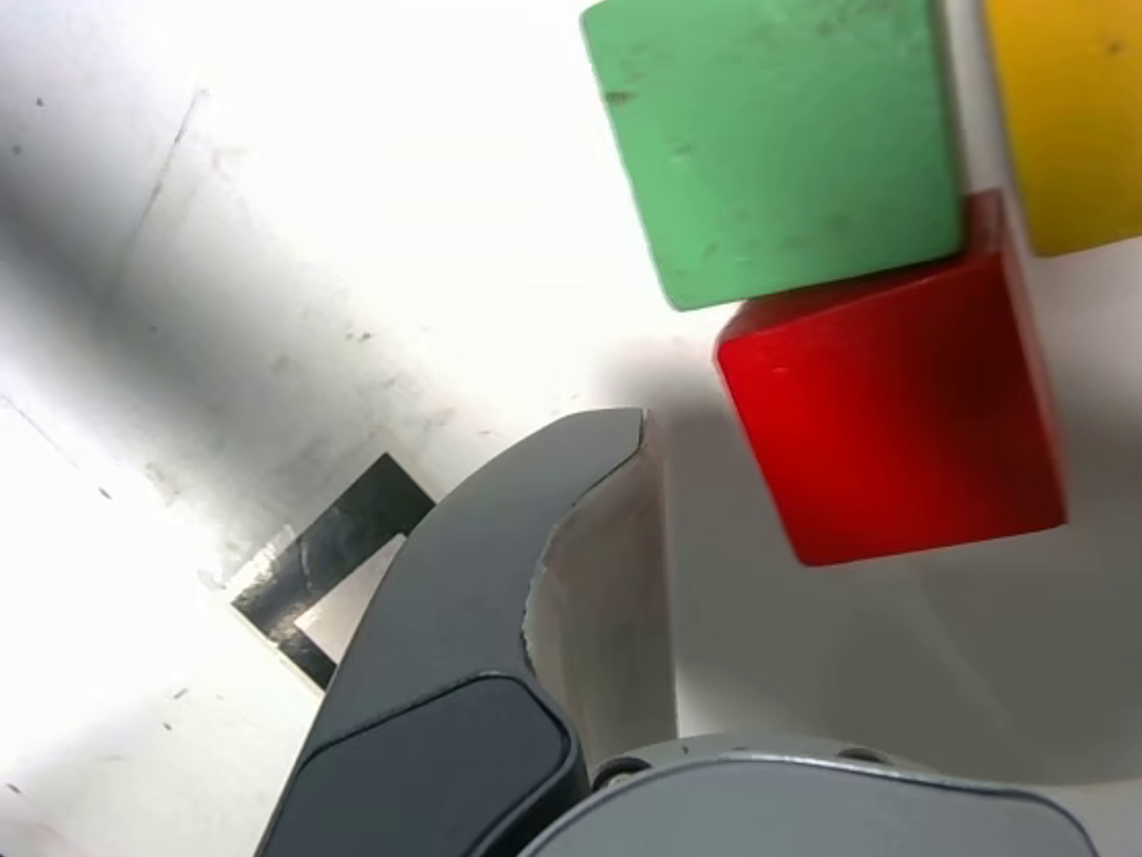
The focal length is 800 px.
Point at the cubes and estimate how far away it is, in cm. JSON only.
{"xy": [896, 407], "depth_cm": 10.9}
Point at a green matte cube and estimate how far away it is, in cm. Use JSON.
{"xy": [783, 130], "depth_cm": 9.6}
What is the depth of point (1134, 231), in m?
0.091
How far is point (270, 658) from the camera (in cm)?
27.5
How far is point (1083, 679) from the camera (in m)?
0.169
